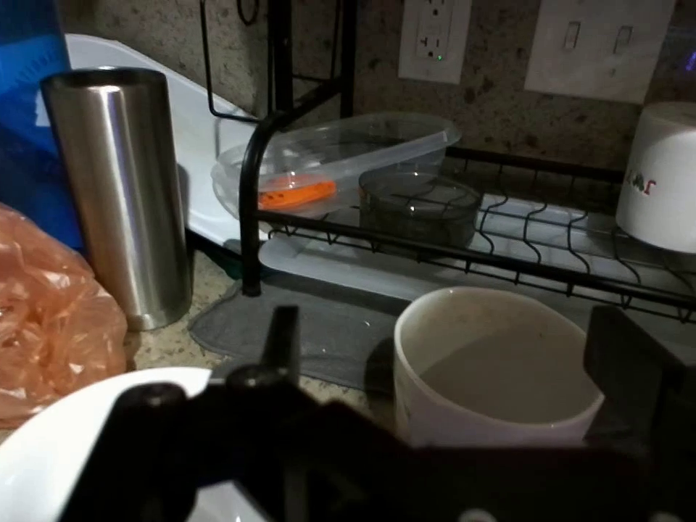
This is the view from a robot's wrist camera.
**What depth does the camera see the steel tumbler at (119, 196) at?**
368 mm

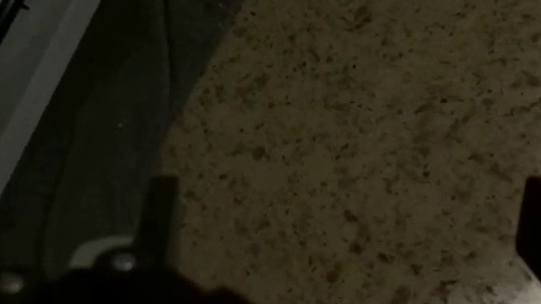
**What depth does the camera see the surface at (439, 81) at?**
325 mm

